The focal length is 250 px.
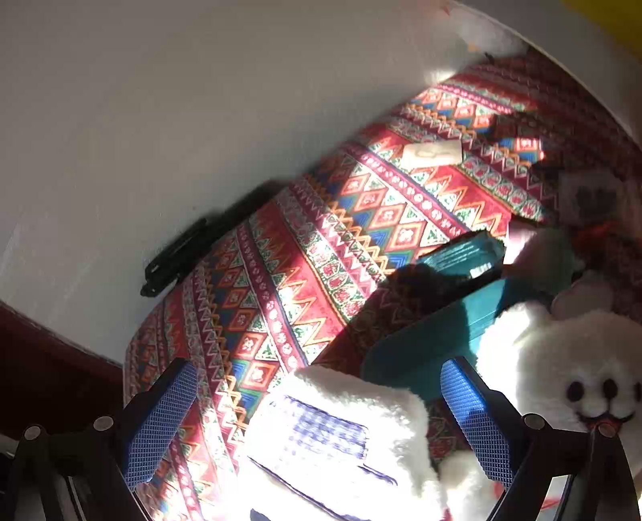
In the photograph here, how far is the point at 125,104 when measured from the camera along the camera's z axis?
0.32m

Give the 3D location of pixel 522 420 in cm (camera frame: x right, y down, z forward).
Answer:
(6.2, 4.5, 5.7)

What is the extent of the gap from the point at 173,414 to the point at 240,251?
0.39m

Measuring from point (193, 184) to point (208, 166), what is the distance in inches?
1.83

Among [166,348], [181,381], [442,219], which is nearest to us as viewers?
[181,381]

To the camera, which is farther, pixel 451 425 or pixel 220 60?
pixel 220 60

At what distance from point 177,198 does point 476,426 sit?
565 mm

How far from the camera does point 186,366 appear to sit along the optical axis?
9.8 cm

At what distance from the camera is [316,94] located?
45.8 cm

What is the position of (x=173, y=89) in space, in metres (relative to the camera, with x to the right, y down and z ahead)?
(-0.245, -0.312, 0.349)

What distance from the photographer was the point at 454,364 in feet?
0.31

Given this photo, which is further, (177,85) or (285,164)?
(285,164)

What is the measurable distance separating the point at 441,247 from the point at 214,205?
1.450 ft

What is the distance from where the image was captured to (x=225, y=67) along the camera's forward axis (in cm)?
36.2

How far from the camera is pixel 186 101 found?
0.38 meters

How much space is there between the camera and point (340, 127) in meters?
0.52

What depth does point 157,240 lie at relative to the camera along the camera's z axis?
1.707 ft

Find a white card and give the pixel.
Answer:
(431,154)
